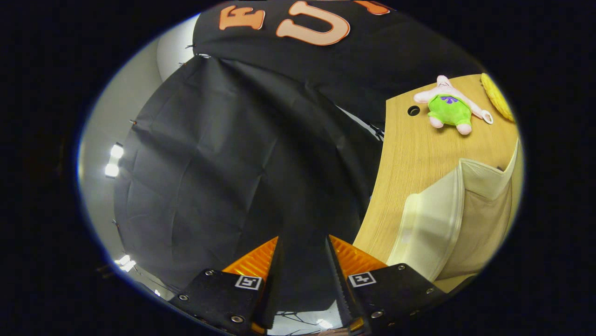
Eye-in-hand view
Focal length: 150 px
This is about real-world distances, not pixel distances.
The straight-line distance between point 304,185 and point 406,155 is 48.7 cm.
As the crow flies, point 368,141 to point 256,201 is 77.7 cm.
Relative to the camera, point 256,201 sits at a depth of 67.1 cm.
